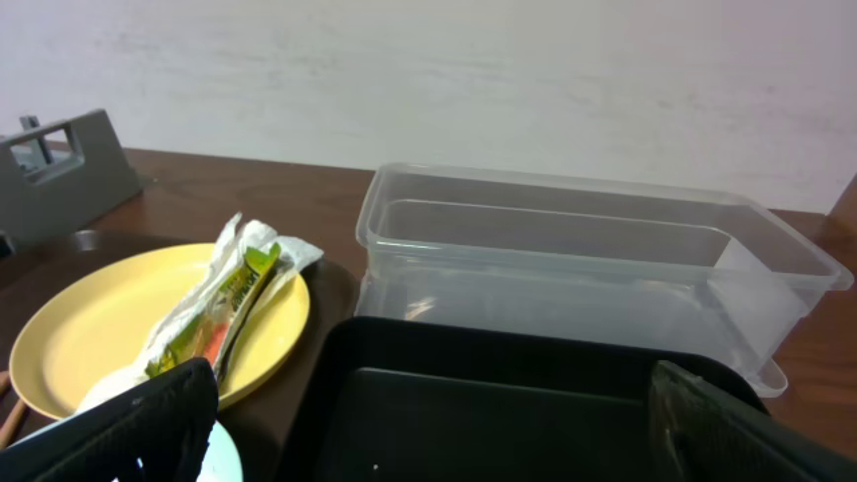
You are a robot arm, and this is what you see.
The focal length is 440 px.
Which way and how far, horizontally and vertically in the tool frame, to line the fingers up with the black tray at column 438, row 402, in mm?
8 millimetres to the right, 147 millimetres down.

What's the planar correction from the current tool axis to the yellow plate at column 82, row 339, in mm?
244 millimetres to the left, 121 millimetres down.

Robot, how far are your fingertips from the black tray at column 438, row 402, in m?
0.207 metres.

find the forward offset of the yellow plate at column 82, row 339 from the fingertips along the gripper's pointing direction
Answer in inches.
6.9 inches.

